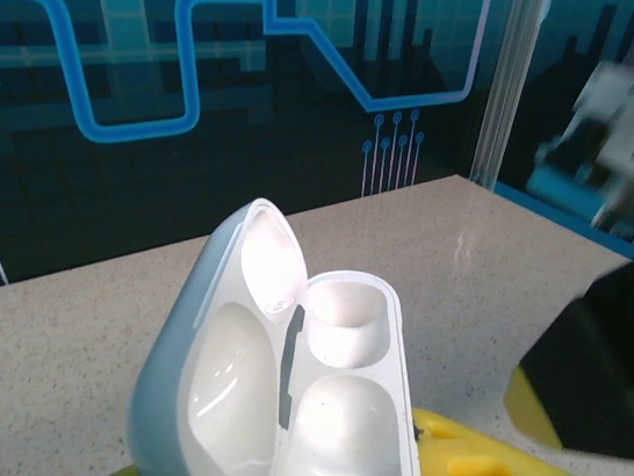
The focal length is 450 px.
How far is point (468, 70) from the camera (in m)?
0.74
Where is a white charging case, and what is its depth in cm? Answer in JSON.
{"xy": [259, 416], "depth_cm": 6.6}
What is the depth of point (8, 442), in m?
0.34
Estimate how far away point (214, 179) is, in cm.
58.7
